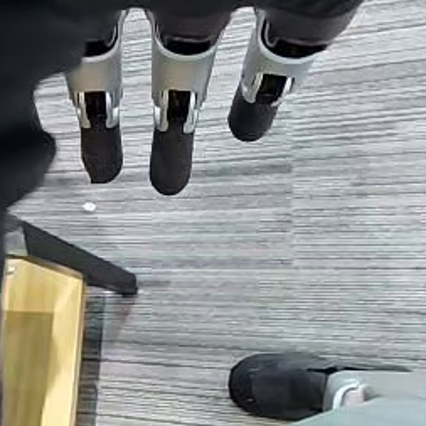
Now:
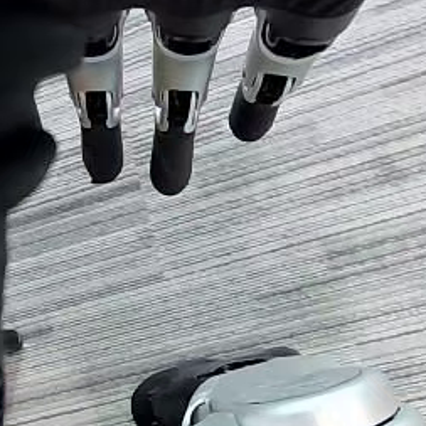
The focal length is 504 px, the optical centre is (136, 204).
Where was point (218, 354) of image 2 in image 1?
[330, 354]
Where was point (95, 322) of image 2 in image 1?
[211, 289]
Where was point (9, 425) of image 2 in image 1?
[107, 359]
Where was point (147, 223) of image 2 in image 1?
[289, 207]
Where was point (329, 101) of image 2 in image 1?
out of view
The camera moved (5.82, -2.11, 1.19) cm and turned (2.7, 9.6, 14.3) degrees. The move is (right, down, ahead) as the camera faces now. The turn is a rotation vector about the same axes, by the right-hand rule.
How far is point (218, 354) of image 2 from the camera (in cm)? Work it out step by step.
In image 1: (330, 354)
Lens distortion: small
Without the rotation = (330, 354) rotated by (-2.7, -9.6, -14.3) degrees = (273, 331)
Shift in x = 273 - 218 = 55 px
Pixels from centre = 273 - 136 = 137 px
Depth = (focal length * move right - pixels from centre * move ahead) / shift = (504 * 5.82 - 137 * 1.19) / 55 = (2933.28 - 163.03) / 55 = 2770.25 / 55 = 50.4 cm
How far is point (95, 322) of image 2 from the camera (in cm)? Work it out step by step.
In image 1: (211, 289)
Lens distortion: small
Without the rotation = (211, 289) rotated by (-2.7, -9.6, -14.3) degrees = (149, 301)
Shift in x = 149 - 95 = 54 px
Pixels from centre = 149 - 136 = 13 px
Depth = (focal length * move right - pixels from centre * move ahead) / shift = (504 * 5.82 - 13 * 1.19) / 54 = (2933.28 - 15.47) / 54 = 2917.81 / 54 = 54.0 cm
